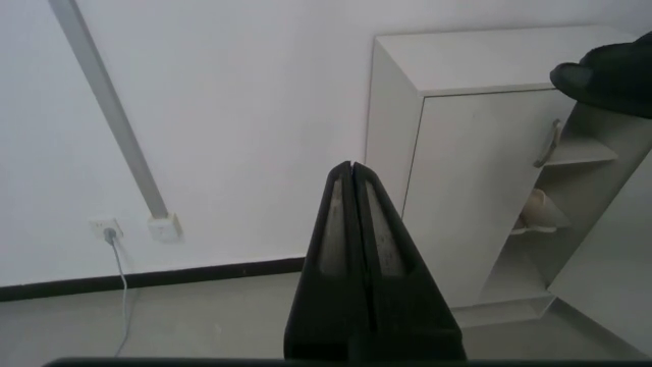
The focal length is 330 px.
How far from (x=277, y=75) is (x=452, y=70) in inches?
13.18

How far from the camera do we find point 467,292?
30.17 inches

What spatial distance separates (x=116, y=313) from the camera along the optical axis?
37.94 inches

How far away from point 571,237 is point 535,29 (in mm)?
472

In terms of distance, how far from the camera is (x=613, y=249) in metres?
0.685

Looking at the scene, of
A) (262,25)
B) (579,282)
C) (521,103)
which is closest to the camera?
(521,103)

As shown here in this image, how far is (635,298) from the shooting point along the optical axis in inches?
27.38

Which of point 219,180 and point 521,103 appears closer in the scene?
point 521,103

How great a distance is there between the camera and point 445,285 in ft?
2.386

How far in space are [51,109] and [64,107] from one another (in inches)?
1.05

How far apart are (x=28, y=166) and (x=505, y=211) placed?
3.204ft

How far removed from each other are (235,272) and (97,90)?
60.9 cm

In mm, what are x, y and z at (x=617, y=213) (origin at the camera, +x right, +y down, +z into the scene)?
(572, 52, 645)

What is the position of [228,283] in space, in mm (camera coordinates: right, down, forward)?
(-291, 295, 1020)

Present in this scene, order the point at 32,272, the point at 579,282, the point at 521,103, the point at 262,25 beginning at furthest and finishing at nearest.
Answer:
the point at 32,272, the point at 579,282, the point at 262,25, the point at 521,103

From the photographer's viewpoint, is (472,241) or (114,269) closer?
(472,241)

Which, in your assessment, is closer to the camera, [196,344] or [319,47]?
[319,47]

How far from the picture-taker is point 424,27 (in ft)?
2.049

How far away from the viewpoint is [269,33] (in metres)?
0.602

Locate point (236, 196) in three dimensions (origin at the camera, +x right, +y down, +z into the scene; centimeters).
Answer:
(-21.6, 2.2, 83.0)

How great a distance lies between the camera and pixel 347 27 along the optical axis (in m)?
0.612

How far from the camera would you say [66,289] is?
99.1 cm

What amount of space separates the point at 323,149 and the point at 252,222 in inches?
11.42
